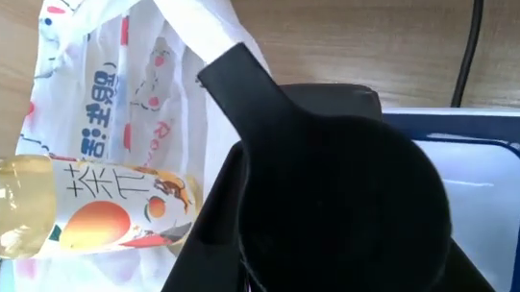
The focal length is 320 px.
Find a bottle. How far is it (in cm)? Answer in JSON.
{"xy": [57, 206], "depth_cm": 19.3}
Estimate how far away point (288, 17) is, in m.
0.276
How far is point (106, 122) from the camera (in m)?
0.328
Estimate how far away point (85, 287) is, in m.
0.267
